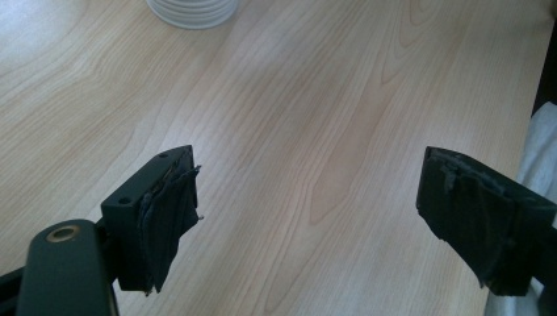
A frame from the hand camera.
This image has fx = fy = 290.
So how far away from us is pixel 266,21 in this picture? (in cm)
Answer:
About 22.6 cm
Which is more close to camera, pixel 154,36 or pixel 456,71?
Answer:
Pixel 154,36
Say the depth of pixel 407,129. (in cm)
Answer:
About 21.5 cm
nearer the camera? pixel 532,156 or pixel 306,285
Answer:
Pixel 306,285
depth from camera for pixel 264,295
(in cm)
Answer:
About 16.2 cm
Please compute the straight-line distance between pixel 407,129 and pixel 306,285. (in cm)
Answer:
About 13.5 cm
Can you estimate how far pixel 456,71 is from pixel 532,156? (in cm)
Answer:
About 9.0 cm
